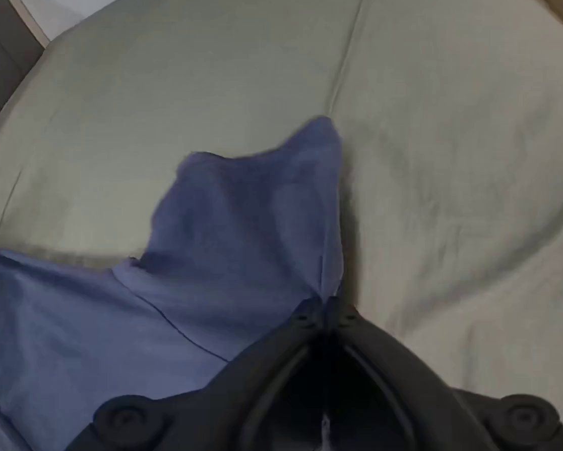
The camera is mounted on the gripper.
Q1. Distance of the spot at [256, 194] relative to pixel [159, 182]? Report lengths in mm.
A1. 103

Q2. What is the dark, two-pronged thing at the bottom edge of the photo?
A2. The robot's gripper

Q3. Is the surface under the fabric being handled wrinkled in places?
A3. Yes, it has creases.

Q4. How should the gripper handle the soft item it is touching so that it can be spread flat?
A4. Pinch it gently near an edge, lift it slightly and pull slowly outward to smooth out the folds.

